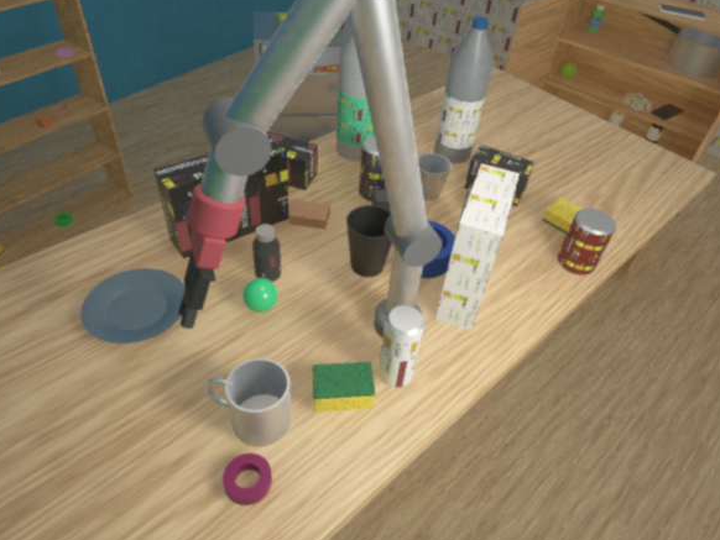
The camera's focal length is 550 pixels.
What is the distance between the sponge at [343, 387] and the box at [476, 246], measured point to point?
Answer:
0.278 meters
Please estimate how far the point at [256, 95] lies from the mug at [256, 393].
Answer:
I get 0.432 meters.
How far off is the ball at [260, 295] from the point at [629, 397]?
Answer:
Around 1.537 meters.
